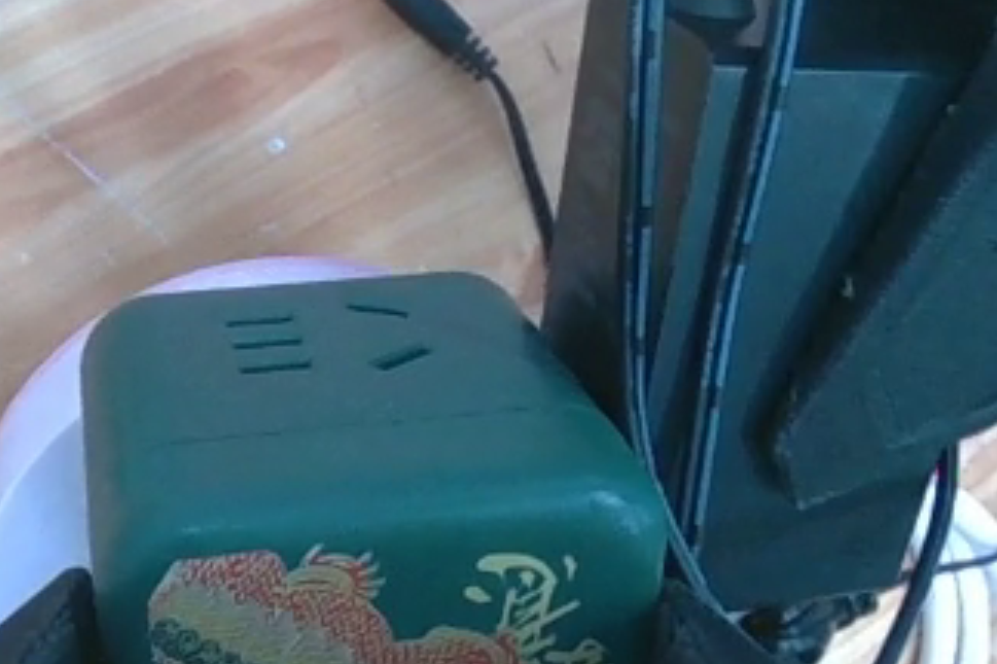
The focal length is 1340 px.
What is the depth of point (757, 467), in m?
0.153
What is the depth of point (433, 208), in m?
0.267
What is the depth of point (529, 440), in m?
0.133
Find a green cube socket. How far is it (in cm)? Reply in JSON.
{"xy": [371, 492], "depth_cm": 12.5}
